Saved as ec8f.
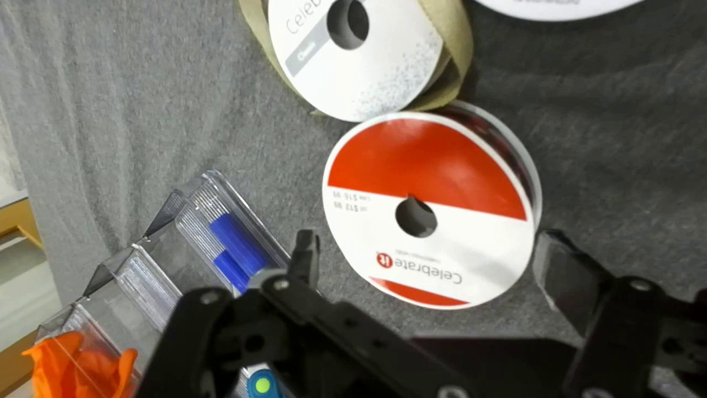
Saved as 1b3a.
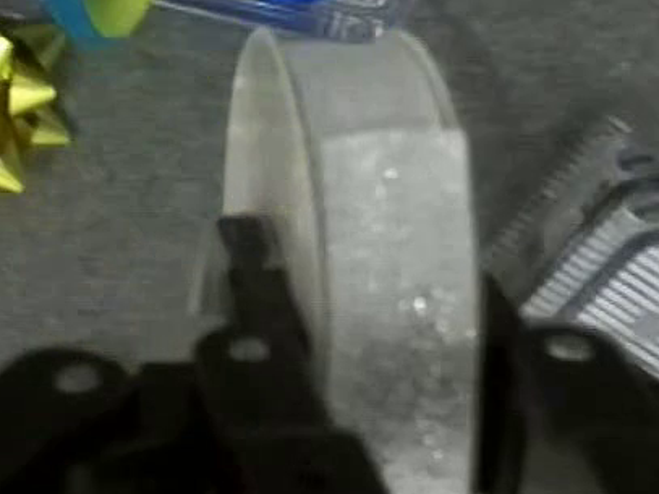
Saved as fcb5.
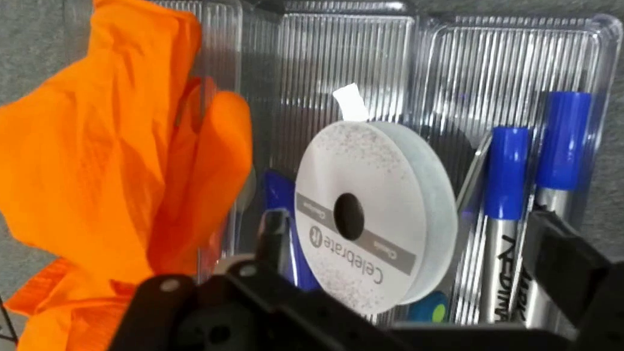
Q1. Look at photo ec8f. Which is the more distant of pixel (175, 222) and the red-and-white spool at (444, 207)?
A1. I think pixel (175, 222).

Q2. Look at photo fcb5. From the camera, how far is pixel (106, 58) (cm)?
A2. Approximately 16.7 centimetres.

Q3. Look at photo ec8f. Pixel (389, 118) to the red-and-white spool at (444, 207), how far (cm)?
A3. That's roughly 4.5 centimetres.

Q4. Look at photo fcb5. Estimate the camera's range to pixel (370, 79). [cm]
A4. The camera is 21.1 centimetres from pixel (370, 79).

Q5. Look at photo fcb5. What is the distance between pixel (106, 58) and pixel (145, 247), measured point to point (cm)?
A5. Around 7.5 centimetres, point to point.

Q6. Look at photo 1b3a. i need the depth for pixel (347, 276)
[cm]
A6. Its depth is about 14.3 centimetres.

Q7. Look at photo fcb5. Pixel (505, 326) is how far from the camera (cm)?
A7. The depth is 9.7 centimetres.

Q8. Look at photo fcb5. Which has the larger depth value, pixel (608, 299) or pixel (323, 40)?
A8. Pixel (323, 40) is the more distant one.

